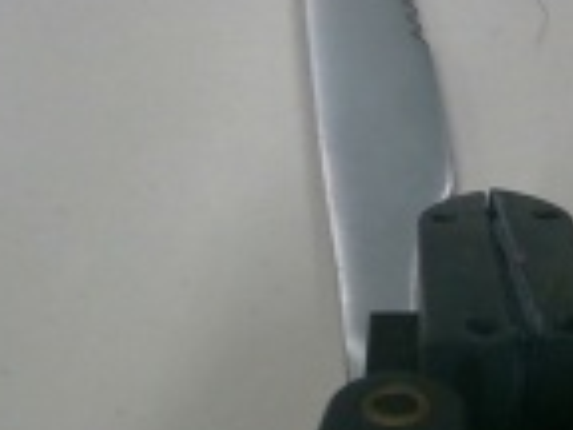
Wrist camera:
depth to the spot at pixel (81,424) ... 0.14 metres
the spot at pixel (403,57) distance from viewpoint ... 0.15 metres
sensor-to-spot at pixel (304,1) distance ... 0.15 metres
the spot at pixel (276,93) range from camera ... 0.15 metres
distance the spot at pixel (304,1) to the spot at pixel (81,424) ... 0.08 metres
